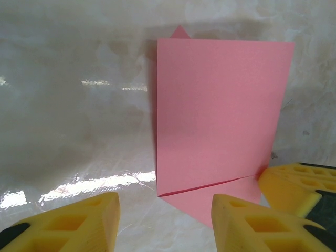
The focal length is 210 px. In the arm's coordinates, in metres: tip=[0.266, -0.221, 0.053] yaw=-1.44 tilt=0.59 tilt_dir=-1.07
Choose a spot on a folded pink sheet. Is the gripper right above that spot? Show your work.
Folded pink sheet: pixel (220, 115)
Spot straight below the gripper: (132, 169)
Offset right in the picture ≈ 0.055 m
Offset up in the picture ≈ 0.031 m
Picture right, in the arm's axes = (cos(yaw), sin(yaw)) = (cos(-1.44), sin(-1.44)) = (0.130, -0.991)
Picture up, in the arm's axes = (-sin(yaw), cos(yaw)) = (0.991, 0.130)
Move = offset right * picture right + offset up * picture up = 0.055 * (0.130, -0.991) + 0.031 * (0.991, 0.130) = (0.038, -0.050) m
Target = tip + move = (0.266, -0.221) + (0.038, -0.050) = (0.304, -0.271) m
Distance to move = sqrt(0.038^2 + (-0.050)^2) = 0.063 m
Lined up (within 0.02 m)? 0.063 >= 0.02, so no
